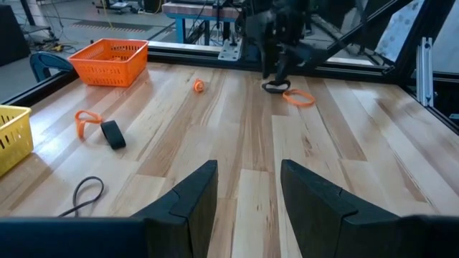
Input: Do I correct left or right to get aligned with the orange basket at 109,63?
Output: left
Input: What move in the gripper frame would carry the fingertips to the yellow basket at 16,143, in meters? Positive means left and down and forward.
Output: [+0.263, +0.051, +0.152]
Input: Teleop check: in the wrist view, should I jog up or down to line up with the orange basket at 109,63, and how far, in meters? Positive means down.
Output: -0.027
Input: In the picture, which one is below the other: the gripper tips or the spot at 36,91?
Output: the gripper tips
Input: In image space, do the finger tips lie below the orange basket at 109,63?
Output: yes
